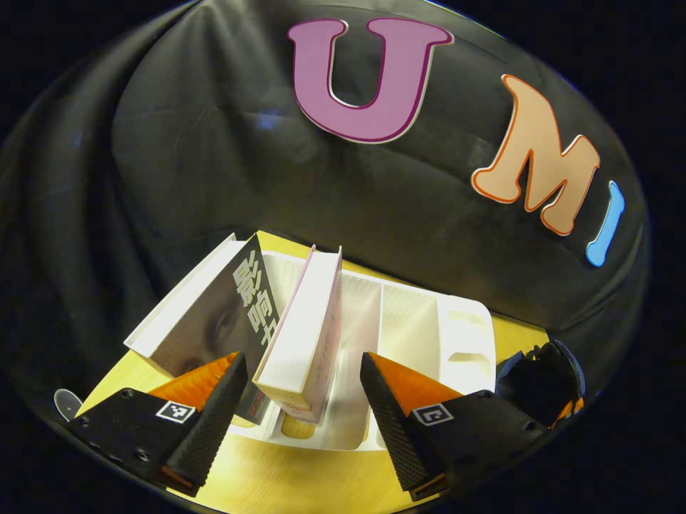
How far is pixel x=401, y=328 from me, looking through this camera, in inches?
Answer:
13.2
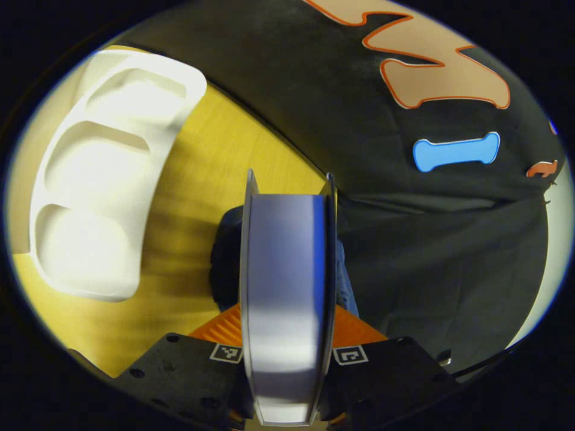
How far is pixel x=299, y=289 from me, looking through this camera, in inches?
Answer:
3.0
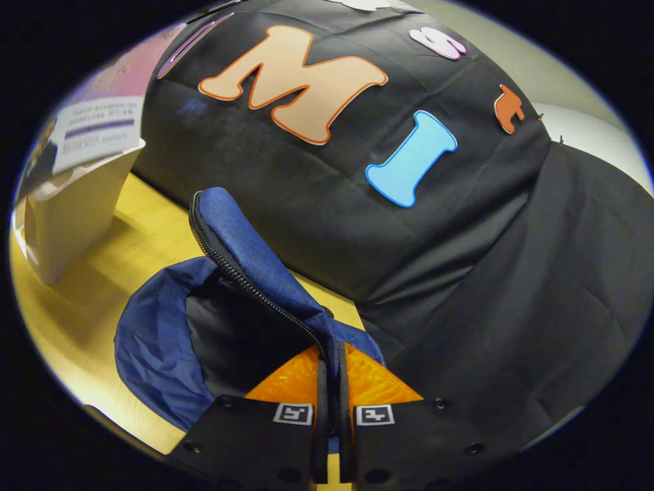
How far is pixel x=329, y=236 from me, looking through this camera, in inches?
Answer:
22.4
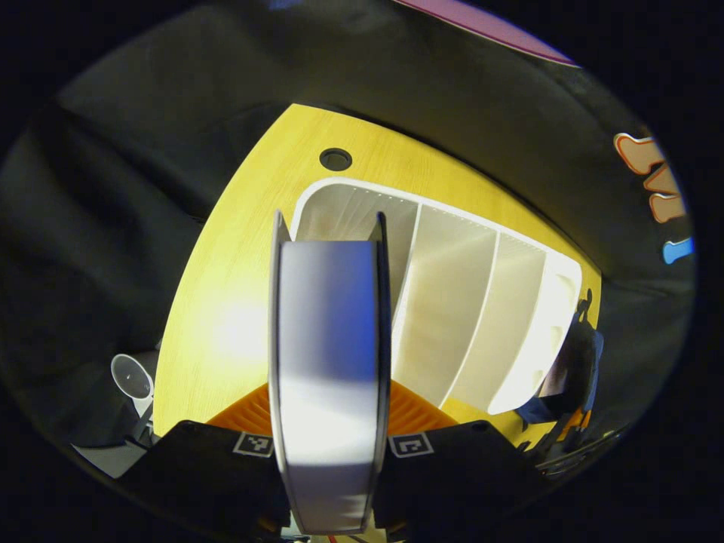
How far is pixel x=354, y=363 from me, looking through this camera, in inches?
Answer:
3.0
